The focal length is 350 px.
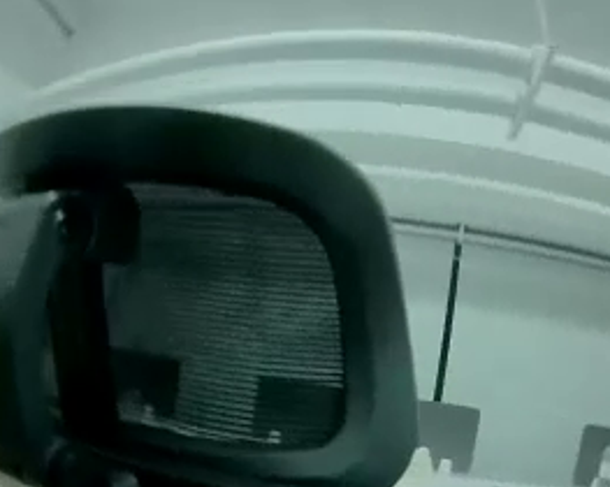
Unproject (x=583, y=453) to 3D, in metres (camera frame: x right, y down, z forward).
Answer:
(0.947, 0.636, 0.813)

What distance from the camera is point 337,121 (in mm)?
1467

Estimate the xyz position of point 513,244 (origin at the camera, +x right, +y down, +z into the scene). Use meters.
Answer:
(0.897, -0.042, 1.415)

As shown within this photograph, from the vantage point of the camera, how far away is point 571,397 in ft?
3.762

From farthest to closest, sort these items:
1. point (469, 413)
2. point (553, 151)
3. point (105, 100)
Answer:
1. point (105, 100)
2. point (553, 151)
3. point (469, 413)

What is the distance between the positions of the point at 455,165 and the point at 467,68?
1.484 feet

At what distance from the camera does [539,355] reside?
49.12 inches

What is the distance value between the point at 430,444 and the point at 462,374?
1.409 feet

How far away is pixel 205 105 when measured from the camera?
1432 millimetres

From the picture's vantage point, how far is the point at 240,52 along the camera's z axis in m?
1.197

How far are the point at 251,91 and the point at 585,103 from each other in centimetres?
114.2

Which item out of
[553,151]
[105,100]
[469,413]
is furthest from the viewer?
[105,100]

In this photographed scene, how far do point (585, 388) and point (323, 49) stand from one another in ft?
5.394

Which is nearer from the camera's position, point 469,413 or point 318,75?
point 469,413

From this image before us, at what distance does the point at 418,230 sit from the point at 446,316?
39.8 centimetres

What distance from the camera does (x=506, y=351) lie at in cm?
128.8

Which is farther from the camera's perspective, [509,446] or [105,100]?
[105,100]

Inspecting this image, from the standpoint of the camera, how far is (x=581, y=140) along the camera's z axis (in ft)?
3.730

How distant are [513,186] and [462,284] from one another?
46.1cm

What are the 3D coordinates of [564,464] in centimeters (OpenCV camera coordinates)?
(112.0, 86.4, 104.0)

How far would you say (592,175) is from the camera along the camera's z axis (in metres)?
1.177

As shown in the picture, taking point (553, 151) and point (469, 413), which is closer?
point (469, 413)

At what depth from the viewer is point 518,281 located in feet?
4.544
